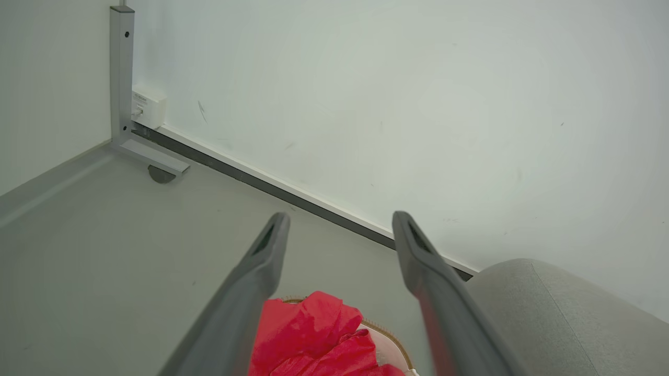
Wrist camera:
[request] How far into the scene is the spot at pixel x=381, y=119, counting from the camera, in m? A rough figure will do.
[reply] The depth is 0.69m.
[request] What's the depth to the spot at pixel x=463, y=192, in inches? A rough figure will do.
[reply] Depth: 31in.
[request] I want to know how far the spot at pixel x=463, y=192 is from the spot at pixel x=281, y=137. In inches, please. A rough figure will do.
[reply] approx 23in
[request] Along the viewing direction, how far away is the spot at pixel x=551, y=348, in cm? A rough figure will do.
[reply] Around 45cm.
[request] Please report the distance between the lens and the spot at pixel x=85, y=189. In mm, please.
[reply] About 582mm.
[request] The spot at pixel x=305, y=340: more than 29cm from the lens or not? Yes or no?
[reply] Yes.
